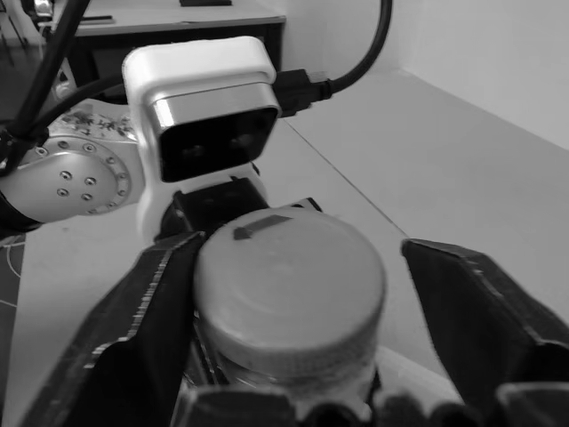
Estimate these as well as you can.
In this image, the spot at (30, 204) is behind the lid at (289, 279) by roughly 113 mm.
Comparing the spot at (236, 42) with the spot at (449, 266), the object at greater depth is the spot at (236, 42).
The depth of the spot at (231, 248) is 92 mm.
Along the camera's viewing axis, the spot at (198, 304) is 83 mm out.
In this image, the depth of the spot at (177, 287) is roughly 74 mm.
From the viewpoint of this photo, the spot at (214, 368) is 88 mm away.
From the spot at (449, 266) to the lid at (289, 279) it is 36 mm.
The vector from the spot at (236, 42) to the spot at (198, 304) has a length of 85 mm.
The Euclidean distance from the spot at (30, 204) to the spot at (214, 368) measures 167 mm.
